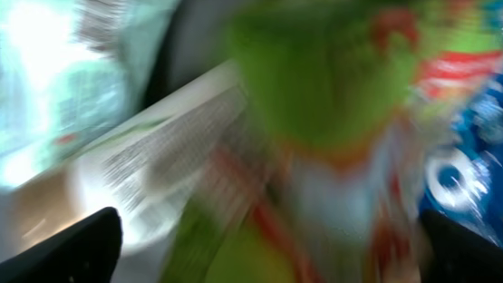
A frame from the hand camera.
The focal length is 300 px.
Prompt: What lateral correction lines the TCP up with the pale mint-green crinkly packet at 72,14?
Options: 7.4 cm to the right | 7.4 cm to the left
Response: 7.4 cm to the left

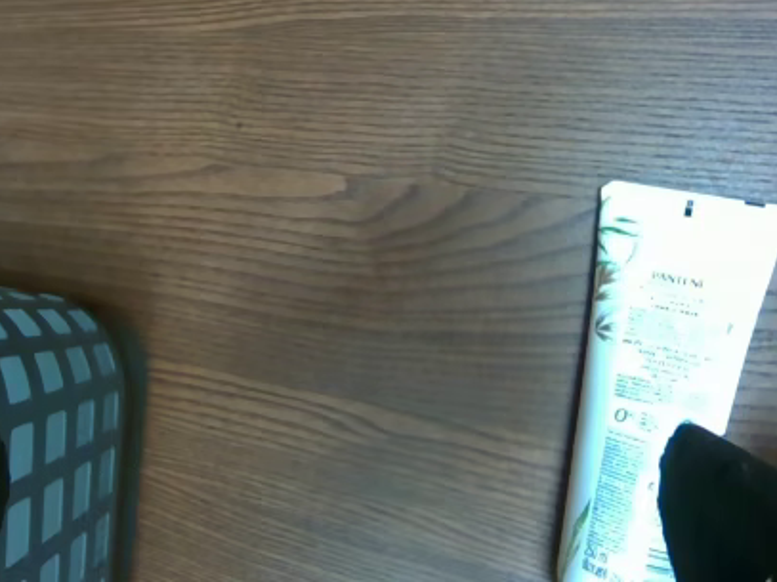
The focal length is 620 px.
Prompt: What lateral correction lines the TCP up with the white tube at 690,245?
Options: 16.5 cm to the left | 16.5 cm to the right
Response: 16.5 cm to the right

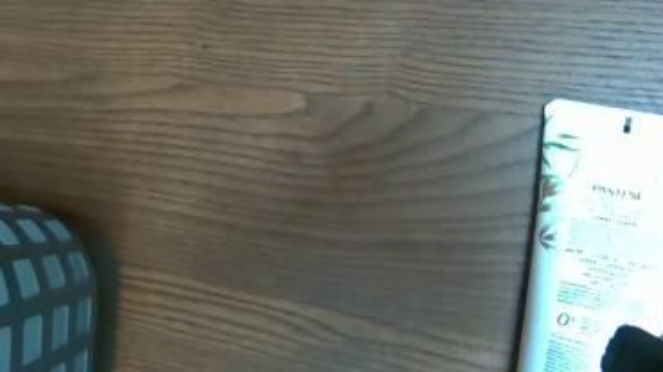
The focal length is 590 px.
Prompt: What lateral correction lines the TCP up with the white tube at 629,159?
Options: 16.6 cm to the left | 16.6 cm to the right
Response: 16.6 cm to the right

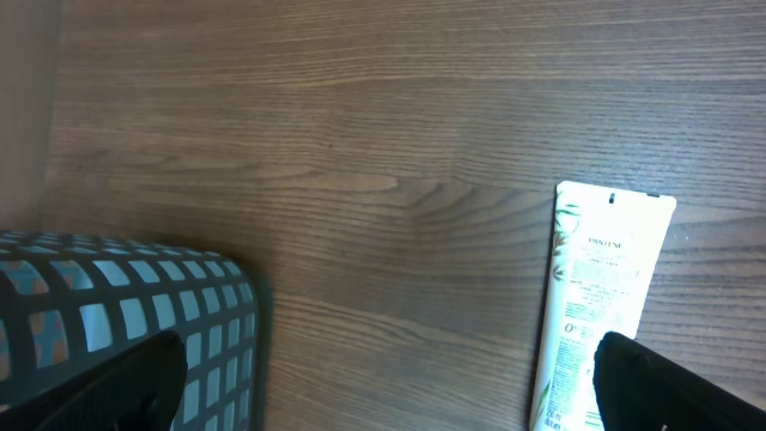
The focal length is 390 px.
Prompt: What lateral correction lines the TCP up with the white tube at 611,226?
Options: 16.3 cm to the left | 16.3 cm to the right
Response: 16.3 cm to the right

